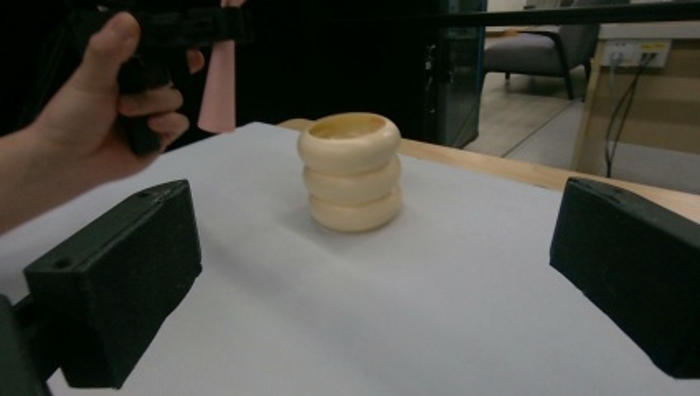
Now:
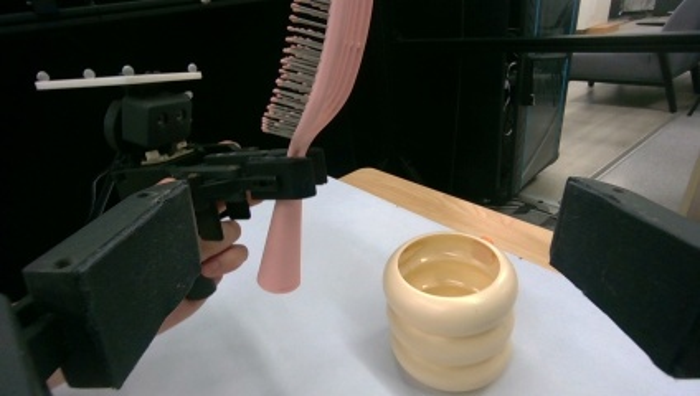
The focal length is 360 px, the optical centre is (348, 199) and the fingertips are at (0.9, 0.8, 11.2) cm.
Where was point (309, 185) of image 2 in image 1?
[239, 31]
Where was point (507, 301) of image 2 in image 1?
[391, 142]
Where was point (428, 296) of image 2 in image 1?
[333, 141]
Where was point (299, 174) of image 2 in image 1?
[232, 18]
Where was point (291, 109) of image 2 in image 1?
out of view
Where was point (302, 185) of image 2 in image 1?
[234, 29]
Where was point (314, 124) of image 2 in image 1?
out of view
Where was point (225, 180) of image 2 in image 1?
[169, 21]
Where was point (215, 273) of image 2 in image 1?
[162, 127]
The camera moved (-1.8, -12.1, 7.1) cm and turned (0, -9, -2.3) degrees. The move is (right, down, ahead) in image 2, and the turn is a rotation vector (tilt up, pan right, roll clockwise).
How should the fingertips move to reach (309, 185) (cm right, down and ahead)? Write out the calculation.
Same point in image 1: (239, 31)
Lens distortion: small
Corrected for the turn = (239, 31) rotated by (0, 9, 2.3) degrees = (305, 33)
Shift in y = 33 - 185 = -152 px
Pixels from centre = 33 - 199 = -166 px
Depth = (focal length × move down - pixels from centre × move ahead) / shift = (360 × (-12.1) - (-166) × 7.1) / (-152) = (-4356 - (-1178.6)) / (-152) = -3177.4 / (-152) = 20.9 cm
Right of the camera = (x - centre x) × depth / focal length = (309 - 348) × 20.9 / 360 = -2.3 cm
Down from the camera = (y - centre y) × depth / focal length = (185 - 199) × 20.9 / 360 = -0.8 cm
Offset = (right, down, depth) - fingertips = (-2.3, -0.8, 20.9) - (0.9, 0.8, 11.2) = (-3.2, -1.6, 9.7) cm
Between the fingers? no
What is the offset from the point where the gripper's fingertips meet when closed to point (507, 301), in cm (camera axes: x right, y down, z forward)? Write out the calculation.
Same point in image 1: (391, 142)
Lens distortion: small
Corrected for the turn = (391, 142) rotated by (0, 9, 2.3) degrees = (452, 143)
Shift in y = 143 - 301 = -158 px
Pixels from centre = 143 - 199 = -56 px
Depth = (focal length × move down - pixels from centre × move ahead) / shift = (360 × (-12.1) - (-56) × 7.1) / (-158) = (-4356 - (-397.6)) / (-158) = -3958.4 / (-158) = 25.1 cm
Right of the camera = (x - centre x) × depth / focal length = (507 - 348) × 25.1 / 360 = 11.1 cm
Down from the camera = (y - centre y) × depth / focal length = (301 - 199) × 25.1 / 360 = 7.1 cm
Offset = (right, down, depth) - fingertips = (11.1, 7.1, 25.1) - (0.9, 0.8, 11.2) = (10.2, 6.3, 13.9) cm
Between the fingers? no
